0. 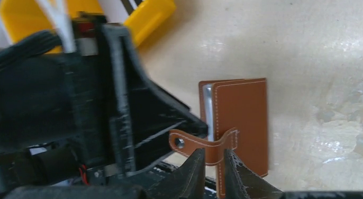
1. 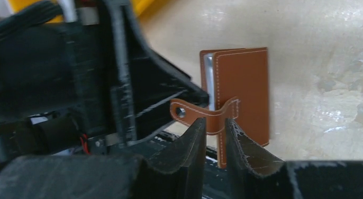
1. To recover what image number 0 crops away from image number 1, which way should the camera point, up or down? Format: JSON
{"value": "down"}
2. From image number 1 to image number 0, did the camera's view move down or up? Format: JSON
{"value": "up"}
